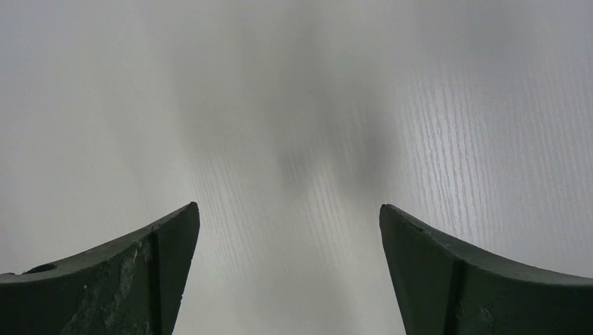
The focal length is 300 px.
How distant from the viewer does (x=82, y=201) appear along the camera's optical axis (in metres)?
0.290

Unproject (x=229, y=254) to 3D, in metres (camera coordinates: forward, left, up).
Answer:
(0.262, 0.059, -0.074)

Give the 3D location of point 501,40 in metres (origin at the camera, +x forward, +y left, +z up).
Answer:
(0.189, -0.129, 0.082)

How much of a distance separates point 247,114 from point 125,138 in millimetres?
119

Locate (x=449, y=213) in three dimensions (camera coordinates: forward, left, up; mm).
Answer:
(214, -109, -32)

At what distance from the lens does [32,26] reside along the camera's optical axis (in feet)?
0.882

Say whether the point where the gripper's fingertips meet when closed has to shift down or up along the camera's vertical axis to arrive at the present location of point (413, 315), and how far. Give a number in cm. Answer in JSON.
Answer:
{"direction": "down", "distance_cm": 3.3}

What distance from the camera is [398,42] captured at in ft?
0.665

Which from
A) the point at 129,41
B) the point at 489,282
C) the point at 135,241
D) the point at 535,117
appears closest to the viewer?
the point at 489,282

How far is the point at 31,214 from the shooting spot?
12.17 inches

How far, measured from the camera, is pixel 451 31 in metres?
0.194

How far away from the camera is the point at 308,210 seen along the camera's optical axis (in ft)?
0.781

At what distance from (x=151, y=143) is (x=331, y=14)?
181 millimetres

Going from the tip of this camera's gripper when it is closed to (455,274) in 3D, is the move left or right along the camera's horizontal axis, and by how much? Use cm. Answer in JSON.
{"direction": "right", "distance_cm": 4.7}

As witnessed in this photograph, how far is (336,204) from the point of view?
23.2cm

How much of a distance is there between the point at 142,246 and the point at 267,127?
0.154 metres

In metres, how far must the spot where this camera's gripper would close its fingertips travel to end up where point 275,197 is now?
0.094

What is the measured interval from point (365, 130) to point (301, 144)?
0.049m

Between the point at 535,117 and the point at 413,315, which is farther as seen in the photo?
the point at 535,117

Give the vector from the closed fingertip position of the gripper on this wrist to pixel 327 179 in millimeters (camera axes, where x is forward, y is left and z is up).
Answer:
(81, -27, 13)

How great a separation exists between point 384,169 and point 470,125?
0.063 metres

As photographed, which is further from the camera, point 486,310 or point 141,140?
point 141,140

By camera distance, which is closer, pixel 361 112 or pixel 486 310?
pixel 486 310

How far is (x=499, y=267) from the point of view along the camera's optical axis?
0.246ft

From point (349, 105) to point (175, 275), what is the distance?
158 millimetres

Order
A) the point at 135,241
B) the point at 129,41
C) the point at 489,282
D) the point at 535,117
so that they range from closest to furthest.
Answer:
the point at 489,282 < the point at 135,241 < the point at 535,117 < the point at 129,41

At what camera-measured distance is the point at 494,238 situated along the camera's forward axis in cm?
20.9
